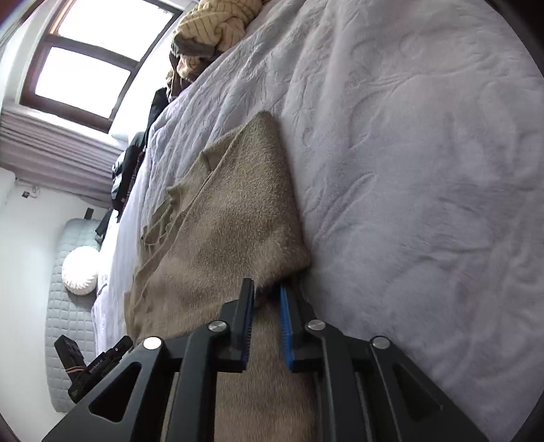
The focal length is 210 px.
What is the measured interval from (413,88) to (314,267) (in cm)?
11.4

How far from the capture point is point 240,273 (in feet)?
0.481

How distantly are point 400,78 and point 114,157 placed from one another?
7.087 ft

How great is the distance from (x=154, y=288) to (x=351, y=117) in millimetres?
308

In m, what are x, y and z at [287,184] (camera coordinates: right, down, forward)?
(0.010, -0.024, 0.140)

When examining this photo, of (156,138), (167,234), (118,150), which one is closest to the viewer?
(167,234)

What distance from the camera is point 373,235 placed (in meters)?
0.088

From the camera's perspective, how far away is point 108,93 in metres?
1.268

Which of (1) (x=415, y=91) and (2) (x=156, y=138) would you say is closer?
(1) (x=415, y=91)

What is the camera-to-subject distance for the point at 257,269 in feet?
0.427

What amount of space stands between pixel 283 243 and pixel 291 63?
190mm

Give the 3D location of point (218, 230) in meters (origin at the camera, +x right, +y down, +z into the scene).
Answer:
(-0.045, 0.007, 0.175)

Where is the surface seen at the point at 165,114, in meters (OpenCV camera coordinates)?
(-0.351, -0.360, 0.585)

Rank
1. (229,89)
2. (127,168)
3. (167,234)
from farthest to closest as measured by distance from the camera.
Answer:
(127,168) > (167,234) > (229,89)

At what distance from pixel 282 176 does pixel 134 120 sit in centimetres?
199.4

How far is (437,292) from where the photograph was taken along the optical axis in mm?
57

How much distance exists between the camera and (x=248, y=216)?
15.2 cm

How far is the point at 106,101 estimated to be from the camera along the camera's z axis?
1.318m

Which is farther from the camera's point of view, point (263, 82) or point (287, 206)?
point (263, 82)

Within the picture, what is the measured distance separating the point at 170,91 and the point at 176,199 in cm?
75.1

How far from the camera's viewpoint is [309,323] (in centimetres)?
7.8

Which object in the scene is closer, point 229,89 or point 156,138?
point 229,89

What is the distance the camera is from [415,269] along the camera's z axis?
67 mm
